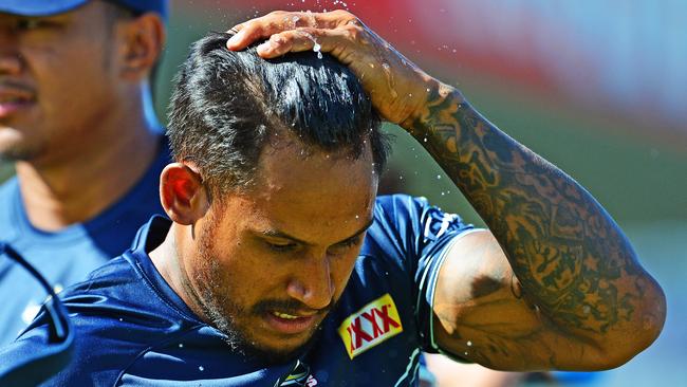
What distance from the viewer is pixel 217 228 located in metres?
5.56

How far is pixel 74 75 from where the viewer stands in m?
8.06

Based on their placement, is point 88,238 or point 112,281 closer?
point 112,281

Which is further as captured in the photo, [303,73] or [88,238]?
[88,238]

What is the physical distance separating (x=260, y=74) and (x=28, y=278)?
8.81 ft

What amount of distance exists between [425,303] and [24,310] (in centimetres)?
195

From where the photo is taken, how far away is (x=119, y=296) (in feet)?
18.9

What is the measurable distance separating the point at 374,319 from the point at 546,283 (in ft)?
1.59

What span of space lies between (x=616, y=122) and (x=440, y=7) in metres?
1.68

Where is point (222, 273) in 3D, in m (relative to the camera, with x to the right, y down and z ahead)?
(-0.27, 0.17, 5.57)

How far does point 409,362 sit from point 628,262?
0.61 meters

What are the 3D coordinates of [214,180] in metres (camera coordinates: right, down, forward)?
(-0.28, -0.03, 5.56)

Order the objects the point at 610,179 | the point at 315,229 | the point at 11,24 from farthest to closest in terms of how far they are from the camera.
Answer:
1. the point at 610,179
2. the point at 11,24
3. the point at 315,229

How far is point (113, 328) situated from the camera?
18.5ft

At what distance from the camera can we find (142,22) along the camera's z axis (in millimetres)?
8594

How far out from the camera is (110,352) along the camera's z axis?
5586 millimetres

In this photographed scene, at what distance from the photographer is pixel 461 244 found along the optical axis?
624 cm

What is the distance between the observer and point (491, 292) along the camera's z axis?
6078 millimetres

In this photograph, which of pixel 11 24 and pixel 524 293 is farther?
pixel 11 24

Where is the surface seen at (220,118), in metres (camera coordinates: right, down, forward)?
(-0.26, -0.16, 5.47)

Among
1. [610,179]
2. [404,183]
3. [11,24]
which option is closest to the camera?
[11,24]

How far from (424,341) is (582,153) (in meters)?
12.1

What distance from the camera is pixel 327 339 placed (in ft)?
19.6
